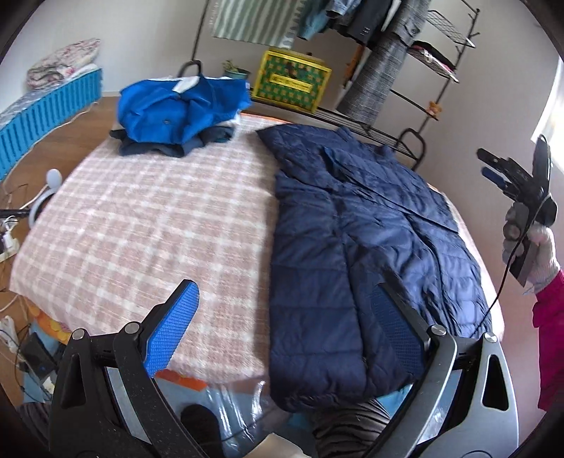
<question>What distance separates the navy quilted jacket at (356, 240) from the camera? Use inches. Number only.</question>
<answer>13.1</answer>
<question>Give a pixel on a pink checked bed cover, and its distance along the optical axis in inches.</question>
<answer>(152, 226), 11.0 in</answer>
